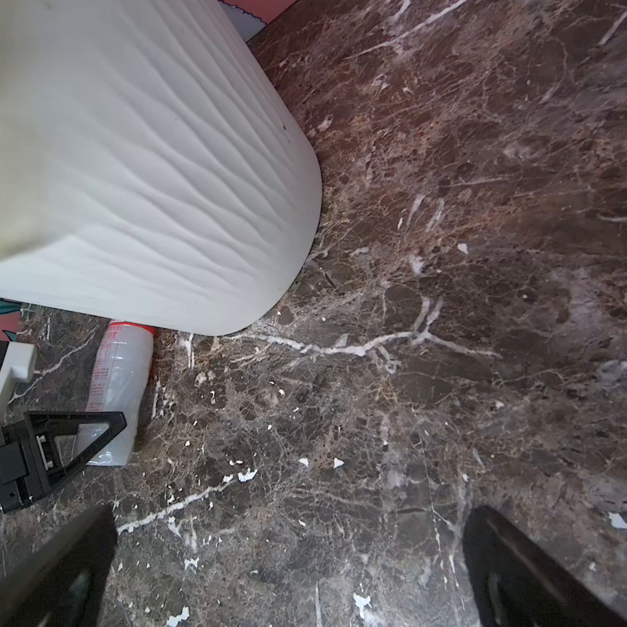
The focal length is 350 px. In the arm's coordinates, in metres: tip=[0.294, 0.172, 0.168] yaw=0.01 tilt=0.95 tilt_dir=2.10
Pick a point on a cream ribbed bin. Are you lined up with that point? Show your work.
Cream ribbed bin: at (142, 189)
Where the gripper would land if it went straight down: (434, 482)
Offset right in the picture ≈ -0.086 m
Offset up in the picture ≈ 0.134 m
Picture right, in the arm's axes = (cos(yaw), sin(yaw)) = (cos(0.01), sin(0.01)) = (1.000, 0.010)
Picture up, in the arm's axes = (-sin(yaw), cos(yaw)) = (-0.010, 1.000)
Move = offset right × picture right + offset up × picture up = -0.086 × (1.000, 0.010) + 0.134 × (-0.010, 1.000) = (-0.087, 0.133) m
Goal = tip + move = (0.294, 0.172) + (-0.087, 0.133) = (0.207, 0.305) m
Length of the move = √((-0.087)² + 0.133²) = 0.159 m
Lined up (within 0.02 m)? 0.159 ≥ 0.02, so no
